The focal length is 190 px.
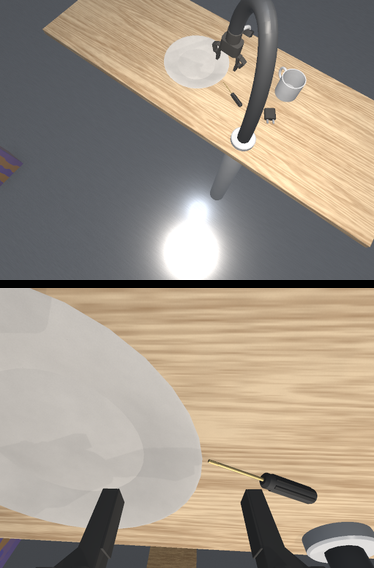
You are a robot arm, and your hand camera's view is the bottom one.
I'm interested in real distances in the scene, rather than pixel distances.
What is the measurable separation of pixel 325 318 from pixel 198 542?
331mm

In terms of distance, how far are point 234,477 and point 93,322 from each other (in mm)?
184

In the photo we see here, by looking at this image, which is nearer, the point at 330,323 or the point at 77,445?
the point at 330,323

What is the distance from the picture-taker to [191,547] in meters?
0.331

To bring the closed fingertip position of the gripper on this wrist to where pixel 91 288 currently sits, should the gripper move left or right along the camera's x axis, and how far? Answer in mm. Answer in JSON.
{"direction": "left", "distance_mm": 53}

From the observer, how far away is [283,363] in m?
0.133

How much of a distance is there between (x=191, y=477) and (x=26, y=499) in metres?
0.205

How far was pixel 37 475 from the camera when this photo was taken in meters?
0.220

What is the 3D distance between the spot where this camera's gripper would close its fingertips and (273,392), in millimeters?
100

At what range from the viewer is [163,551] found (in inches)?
87.77

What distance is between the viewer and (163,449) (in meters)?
0.176

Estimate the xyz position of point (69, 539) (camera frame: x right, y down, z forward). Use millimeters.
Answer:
(-205, 194, 339)

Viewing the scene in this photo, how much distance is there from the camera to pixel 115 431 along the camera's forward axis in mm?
173

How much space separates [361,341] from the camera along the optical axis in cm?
12.2

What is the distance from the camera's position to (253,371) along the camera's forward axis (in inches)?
5.40

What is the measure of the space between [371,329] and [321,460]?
116mm

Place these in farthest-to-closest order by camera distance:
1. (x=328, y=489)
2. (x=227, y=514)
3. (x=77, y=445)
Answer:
(x=227, y=514) → (x=328, y=489) → (x=77, y=445)

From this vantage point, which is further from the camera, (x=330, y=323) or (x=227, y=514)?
(x=227, y=514)

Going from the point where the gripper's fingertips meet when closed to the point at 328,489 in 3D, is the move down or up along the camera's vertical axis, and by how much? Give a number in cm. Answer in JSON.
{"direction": "down", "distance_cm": 2.8}

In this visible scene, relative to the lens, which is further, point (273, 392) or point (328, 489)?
point (328, 489)

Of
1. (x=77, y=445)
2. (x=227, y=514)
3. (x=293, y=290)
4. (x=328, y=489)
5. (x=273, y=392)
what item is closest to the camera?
(x=293, y=290)

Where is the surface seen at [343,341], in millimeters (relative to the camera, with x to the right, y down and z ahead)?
(98, -55, 122)

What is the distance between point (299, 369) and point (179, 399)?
3.37 inches

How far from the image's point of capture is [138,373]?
122mm

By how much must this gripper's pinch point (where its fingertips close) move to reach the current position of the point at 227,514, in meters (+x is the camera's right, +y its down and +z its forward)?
(0.057, 0.075, 0.144)

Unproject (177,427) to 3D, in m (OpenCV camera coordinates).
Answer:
(-0.007, -0.001, 0.147)

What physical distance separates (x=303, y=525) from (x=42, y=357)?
343 millimetres
